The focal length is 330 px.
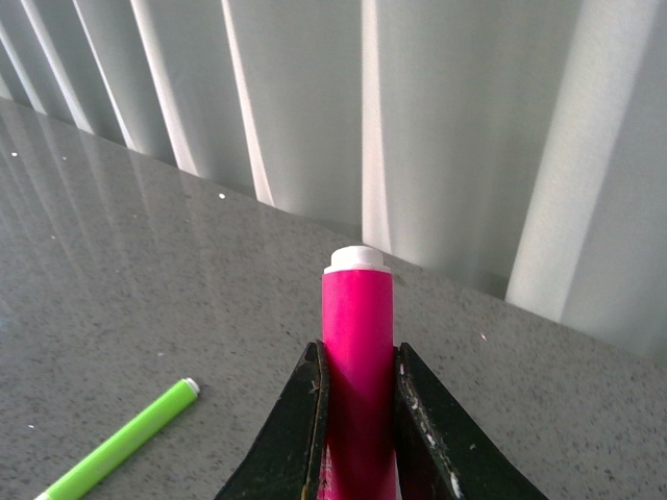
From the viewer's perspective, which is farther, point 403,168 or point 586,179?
point 403,168

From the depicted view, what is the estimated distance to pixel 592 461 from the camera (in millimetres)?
239

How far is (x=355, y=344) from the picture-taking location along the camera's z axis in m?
0.080

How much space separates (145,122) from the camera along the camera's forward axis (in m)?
0.560

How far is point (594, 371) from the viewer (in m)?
0.302

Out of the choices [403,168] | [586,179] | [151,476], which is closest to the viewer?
[151,476]

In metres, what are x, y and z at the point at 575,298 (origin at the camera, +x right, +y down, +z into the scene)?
(0.231, 0.048, 0.331)

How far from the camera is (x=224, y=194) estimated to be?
19.25 inches

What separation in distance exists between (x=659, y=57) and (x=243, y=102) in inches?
14.85

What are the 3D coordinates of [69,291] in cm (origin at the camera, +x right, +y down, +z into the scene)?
(-29.7, 4.6, 33.0)

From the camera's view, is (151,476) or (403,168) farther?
(403,168)

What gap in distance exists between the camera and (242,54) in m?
0.382

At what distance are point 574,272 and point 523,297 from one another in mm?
53

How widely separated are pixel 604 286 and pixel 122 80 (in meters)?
0.718

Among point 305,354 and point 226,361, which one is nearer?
point 305,354

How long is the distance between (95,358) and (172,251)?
15.5 centimetres

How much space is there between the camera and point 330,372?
0.080 m

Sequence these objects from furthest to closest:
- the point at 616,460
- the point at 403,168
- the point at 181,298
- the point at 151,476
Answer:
the point at 403,168
the point at 181,298
the point at 616,460
the point at 151,476

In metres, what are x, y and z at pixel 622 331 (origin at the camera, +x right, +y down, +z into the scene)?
(0.279, 0.080, 0.334)

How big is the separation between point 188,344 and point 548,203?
1.171 ft

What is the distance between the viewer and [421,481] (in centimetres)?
6.4

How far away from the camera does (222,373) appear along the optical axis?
0.263m

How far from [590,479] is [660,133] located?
0.823 feet
